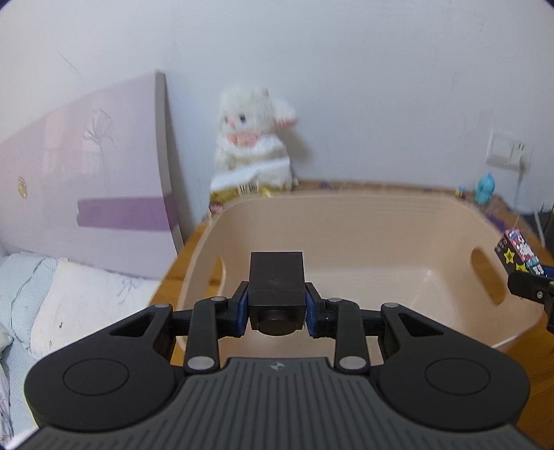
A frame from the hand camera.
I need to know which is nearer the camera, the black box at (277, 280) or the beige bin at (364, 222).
The black box.
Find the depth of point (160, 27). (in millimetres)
423 millimetres.
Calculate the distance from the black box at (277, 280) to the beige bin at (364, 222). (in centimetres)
19.1 centimetres.
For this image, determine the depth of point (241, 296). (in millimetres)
127 millimetres.
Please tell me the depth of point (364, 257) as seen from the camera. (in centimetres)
32.5 centimetres.
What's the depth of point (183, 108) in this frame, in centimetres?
53.9 centimetres.
